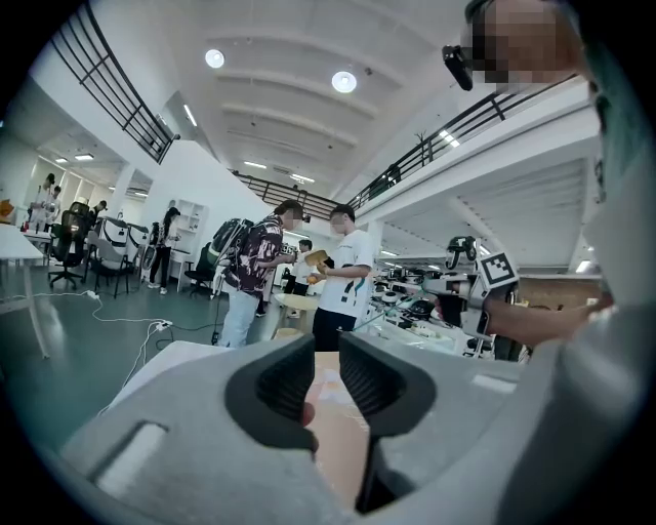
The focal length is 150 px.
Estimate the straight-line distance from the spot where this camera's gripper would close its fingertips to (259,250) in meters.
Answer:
1.16

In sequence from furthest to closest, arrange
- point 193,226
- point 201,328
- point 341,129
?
point 341,129 → point 193,226 → point 201,328

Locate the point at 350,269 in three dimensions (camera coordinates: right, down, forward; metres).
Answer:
(0.162, 0.063, 1.124)

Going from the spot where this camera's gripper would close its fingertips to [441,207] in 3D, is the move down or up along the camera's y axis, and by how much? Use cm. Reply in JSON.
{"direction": "up", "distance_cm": 107.8}

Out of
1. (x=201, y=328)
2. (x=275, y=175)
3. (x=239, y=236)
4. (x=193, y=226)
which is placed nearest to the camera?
(x=239, y=236)

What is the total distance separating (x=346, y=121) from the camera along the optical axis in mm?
4266

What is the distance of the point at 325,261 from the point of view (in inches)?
46.40

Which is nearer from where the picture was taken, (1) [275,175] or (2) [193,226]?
(2) [193,226]

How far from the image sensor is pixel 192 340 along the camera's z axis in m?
1.27

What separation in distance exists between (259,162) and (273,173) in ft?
2.97

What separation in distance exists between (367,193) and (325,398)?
15.632ft

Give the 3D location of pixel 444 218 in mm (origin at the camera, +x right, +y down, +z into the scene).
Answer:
(2537, -911, 2847)

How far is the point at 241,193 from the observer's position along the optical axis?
3345mm

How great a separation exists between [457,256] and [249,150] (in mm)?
8505

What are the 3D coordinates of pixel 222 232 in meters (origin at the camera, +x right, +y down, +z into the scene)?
(-0.819, -0.221, 1.061)

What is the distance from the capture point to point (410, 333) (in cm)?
237.2

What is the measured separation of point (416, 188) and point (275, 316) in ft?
11.27

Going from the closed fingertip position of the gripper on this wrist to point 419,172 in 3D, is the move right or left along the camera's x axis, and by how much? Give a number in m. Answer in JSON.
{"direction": "right", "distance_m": 1.343}

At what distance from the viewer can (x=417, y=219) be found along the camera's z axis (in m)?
3.24

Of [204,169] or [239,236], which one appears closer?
[239,236]

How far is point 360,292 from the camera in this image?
3.998ft

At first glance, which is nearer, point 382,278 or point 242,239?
point 242,239

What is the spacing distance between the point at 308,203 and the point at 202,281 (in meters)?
4.20

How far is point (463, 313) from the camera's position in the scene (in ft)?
0.75

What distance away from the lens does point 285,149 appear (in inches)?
229.64

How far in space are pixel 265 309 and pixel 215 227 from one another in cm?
221.3

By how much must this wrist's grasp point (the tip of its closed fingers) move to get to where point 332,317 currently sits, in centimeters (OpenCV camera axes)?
(2.9, 39.9, 107.3)
